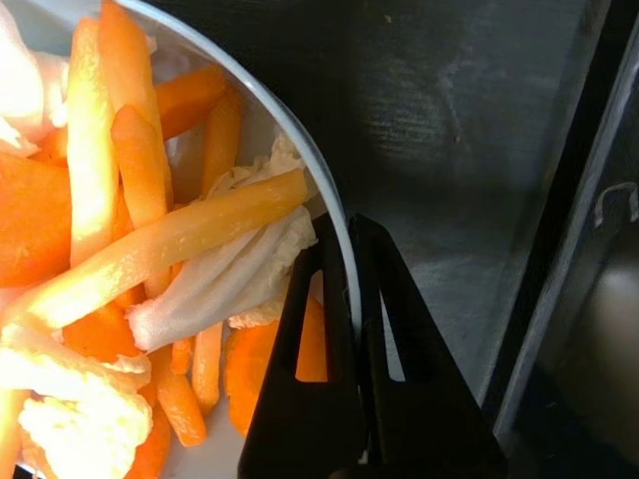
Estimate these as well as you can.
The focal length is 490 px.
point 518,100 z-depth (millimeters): 138
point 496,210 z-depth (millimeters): 149
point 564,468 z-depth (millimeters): 184
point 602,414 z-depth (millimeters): 174
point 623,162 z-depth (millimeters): 145
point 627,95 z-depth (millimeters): 138
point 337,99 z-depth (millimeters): 141
